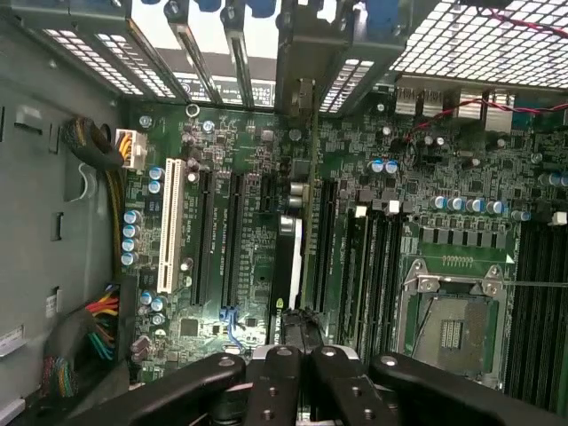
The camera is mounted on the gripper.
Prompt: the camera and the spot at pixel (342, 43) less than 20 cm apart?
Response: yes

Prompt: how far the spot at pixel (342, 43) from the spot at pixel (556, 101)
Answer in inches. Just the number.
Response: 7.0

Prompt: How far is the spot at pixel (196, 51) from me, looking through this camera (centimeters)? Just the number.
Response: 15.0

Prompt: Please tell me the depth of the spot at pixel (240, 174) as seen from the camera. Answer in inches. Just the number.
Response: 9.2

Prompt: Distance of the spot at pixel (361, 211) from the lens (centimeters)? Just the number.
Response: 22.0

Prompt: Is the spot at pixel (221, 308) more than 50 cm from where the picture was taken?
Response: no

